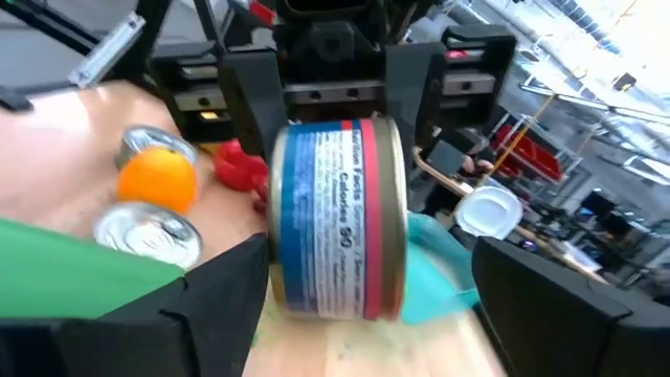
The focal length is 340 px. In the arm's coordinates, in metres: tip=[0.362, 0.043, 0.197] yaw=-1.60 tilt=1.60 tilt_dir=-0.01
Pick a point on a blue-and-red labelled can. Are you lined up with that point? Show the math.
Blue-and-red labelled can: at (338, 197)
Where the gripper would land, going straight down: (369, 247)
Error right in the picture ≈ -0.016 m
Error up in the picture ≈ 0.003 m
Picture right, in the arm's axes = (cos(yaw), sin(yaw)) = (cos(-1.60), sin(-1.60)) = (-0.029, -1.000)
Picture up, in the arm's axes = (-sin(yaw), cos(yaw)) = (1.000, -0.029)
Move = error right × picture right + error up × picture up = -0.016 × (-0.029, -1.000) + 0.003 × (1.000, -0.029) = (0.003, 0.016) m
Target = tip + move = (0.362, 0.043) + (0.003, 0.016) = (0.365, 0.059) m
Distance to move = √(0.003² + 0.016²) = 0.016 m
Lined up (within 0.02 m)? 0.016 < 0.02, so yes
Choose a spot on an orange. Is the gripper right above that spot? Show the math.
Orange: at (159, 177)
Where the gripper would land, going straight down: (369, 247)
Error right in the picture ≈ -0.134 m
Error up in the picture ≈ 0.205 m
Picture right, in the arm's axes = (cos(yaw), sin(yaw)) = (cos(-1.60), sin(-1.60)) = (-0.029, -1.000)
Picture up, in the arm's axes = (-sin(yaw), cos(yaw)) = (1.000, -0.029)
Move = error right × picture right + error up × picture up = -0.134 × (-0.029, -1.000) + 0.205 × (1.000, -0.029) = (0.209, 0.128) m
Target = tip + move = (0.362, 0.043) + (0.209, 0.128) = (0.571, 0.171) m
Distance to move = √(0.209² + 0.128²) = 0.245 m
Lined up (within 0.02 m)? 0.245 ≥ 0.02, so no
